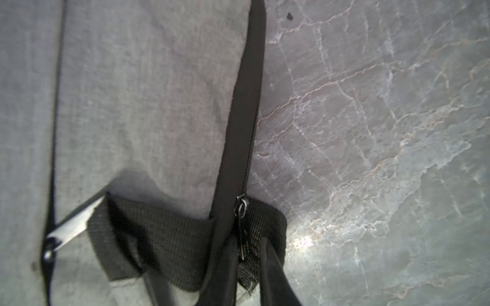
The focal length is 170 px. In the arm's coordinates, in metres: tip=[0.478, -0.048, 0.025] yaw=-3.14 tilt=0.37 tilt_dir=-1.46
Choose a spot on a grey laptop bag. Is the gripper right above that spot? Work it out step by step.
Grey laptop bag: pixel (132, 105)
Spot straight below the gripper: (245, 235)
Error right in the picture ≈ -0.049 m
Error up in the picture ≈ 0.070 m
Picture right, in the arm's axes = (cos(yaw), sin(yaw)) = (cos(-3.14), sin(-3.14)) = (-1.000, -0.002)
Picture up, in the arm's axes = (-sin(yaw), cos(yaw)) = (0.002, -1.000)
Move = error right × picture right + error up × picture up = -0.049 × (-1.000, -0.002) + 0.070 × (0.002, -1.000) = (0.049, -0.070) m
New position = tip + move = (0.478, -0.048) + (0.049, -0.070) = (0.527, -0.118) m
Length of the move = √(0.049² + (-0.070)²) = 0.085 m
Lined up (within 0.02 m)? 0.085 ≥ 0.02, so no
